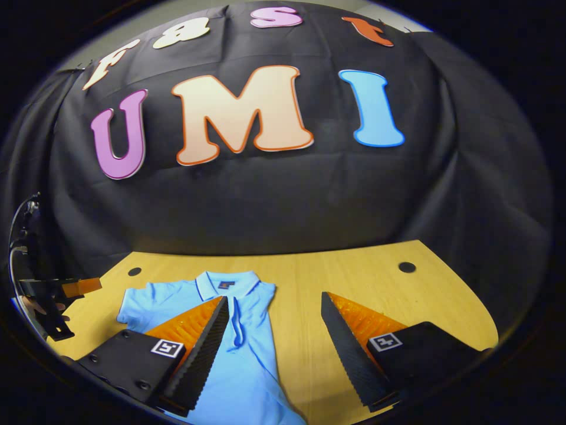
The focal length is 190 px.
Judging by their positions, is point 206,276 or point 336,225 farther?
point 336,225

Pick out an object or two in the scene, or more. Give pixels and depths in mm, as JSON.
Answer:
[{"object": "shirt", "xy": [249, 359], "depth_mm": 213}, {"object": "bare table", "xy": [367, 277], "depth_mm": 407}]

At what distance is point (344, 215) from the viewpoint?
1.697 feet

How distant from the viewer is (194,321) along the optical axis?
0.297 ft

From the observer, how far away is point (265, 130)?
432 millimetres

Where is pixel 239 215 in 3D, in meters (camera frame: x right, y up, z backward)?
(-0.119, -0.008, -0.506)

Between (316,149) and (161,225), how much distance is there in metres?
0.529

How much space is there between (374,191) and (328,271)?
28.3cm

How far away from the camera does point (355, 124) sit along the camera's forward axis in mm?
439

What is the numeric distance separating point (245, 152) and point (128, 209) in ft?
1.424

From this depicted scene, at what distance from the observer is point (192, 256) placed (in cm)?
55.6

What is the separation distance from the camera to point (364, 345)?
66mm

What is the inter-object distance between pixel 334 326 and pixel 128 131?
2.165 ft

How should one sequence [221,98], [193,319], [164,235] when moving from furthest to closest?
[164,235] > [221,98] > [193,319]

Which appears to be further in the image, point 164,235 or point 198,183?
point 164,235

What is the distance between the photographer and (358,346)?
0.215ft

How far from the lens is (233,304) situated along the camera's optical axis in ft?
1.121

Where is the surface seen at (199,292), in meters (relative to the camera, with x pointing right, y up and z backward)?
(-0.202, -0.221, -0.390)
